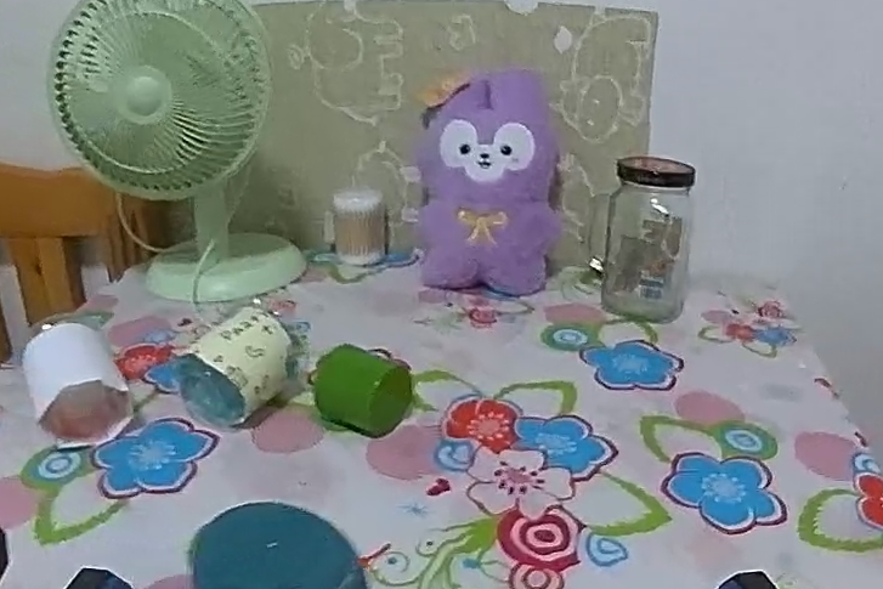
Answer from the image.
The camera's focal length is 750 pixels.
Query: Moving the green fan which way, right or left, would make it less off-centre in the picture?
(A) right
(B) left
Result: A
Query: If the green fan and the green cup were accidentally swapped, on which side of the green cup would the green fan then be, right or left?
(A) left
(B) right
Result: B
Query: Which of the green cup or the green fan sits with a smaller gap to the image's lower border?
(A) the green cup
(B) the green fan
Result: A
